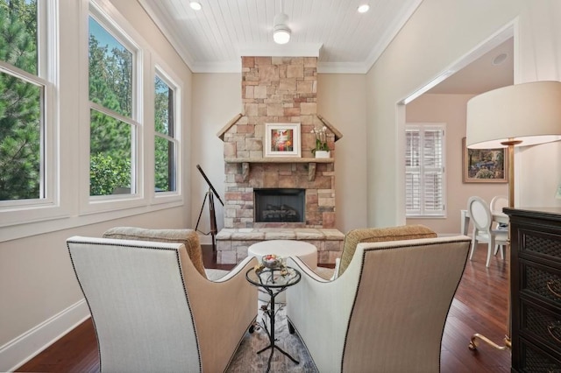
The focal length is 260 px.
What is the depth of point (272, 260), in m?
1.45
